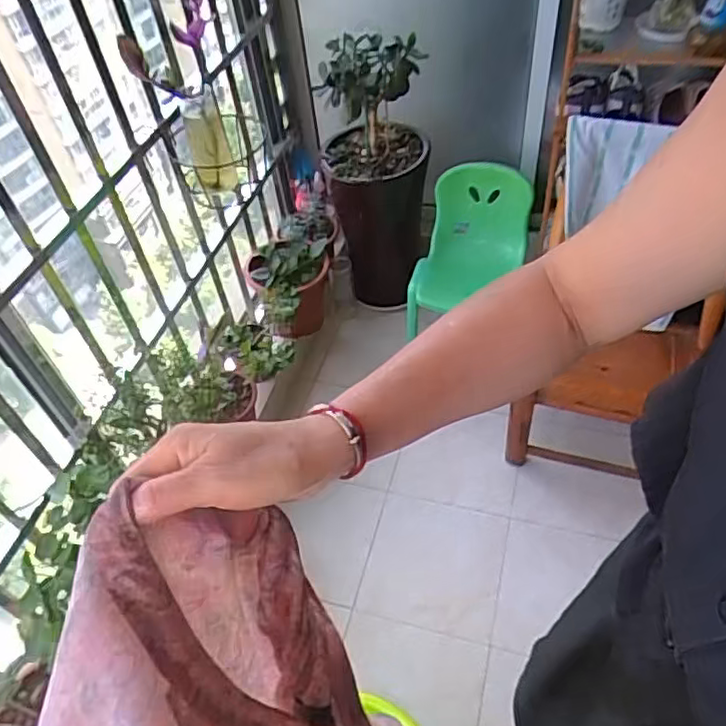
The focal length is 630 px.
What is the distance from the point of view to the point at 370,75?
1.47 metres

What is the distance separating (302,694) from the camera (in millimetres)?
442

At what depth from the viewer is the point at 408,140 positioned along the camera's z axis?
67.21 inches

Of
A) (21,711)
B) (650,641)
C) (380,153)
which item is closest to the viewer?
(650,641)

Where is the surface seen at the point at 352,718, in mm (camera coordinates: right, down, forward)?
(-8, 264, 470)

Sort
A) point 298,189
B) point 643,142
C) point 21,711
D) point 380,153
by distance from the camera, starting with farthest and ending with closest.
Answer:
point 298,189 > point 380,153 > point 643,142 > point 21,711

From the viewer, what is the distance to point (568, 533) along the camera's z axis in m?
1.45

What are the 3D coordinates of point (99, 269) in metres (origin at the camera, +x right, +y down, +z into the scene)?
(-0.481, -0.171, 1.157)

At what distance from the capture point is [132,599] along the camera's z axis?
13.11 inches

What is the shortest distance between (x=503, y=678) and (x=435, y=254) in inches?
40.84

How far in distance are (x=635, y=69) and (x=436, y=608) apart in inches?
49.45

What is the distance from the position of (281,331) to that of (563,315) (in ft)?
3.91

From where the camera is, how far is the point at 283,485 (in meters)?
0.34

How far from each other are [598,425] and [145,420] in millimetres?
1030

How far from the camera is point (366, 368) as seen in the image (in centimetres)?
191.9

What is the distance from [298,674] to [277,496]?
15.8 cm

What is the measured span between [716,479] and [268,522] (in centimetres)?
23.9

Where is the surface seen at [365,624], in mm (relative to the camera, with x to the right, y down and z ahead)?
(5, 539, 1305)

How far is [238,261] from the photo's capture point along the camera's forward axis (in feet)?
5.37

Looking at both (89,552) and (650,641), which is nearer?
(89,552)

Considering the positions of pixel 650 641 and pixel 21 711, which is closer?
pixel 650 641

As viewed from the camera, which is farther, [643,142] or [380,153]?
[380,153]

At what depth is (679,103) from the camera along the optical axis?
138.0cm
